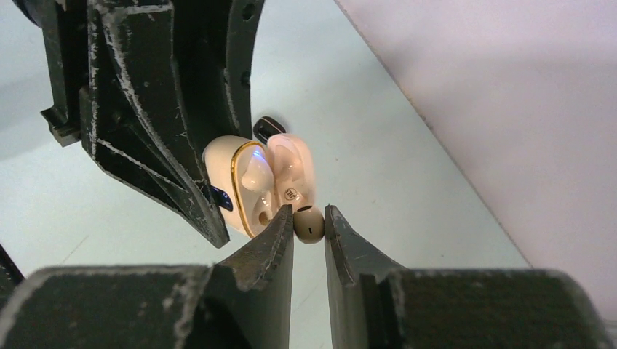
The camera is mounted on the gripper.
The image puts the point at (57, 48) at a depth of 116 millimeters.
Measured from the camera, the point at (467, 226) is 660 millimeters away.
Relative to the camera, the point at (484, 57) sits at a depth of 560 millimeters.
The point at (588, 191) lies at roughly 550 millimeters from the camera.
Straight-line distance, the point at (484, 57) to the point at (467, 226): 336 millimeters.
